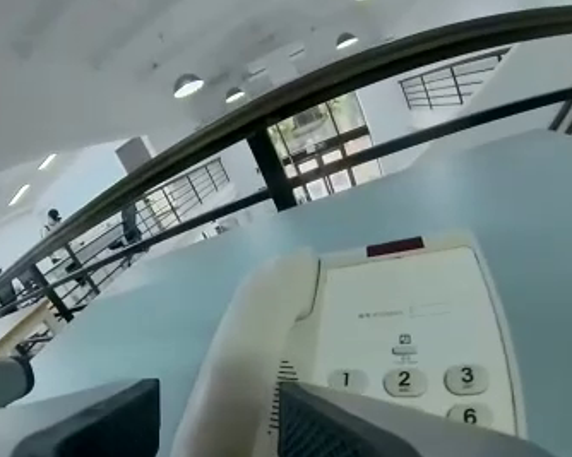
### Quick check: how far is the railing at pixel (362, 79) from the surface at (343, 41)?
6.14 m

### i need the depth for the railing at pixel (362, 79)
0.59 m

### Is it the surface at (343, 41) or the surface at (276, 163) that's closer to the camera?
the surface at (276, 163)

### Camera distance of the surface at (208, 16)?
3.87 m

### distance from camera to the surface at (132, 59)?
3.69 m

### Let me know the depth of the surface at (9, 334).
0.65 m

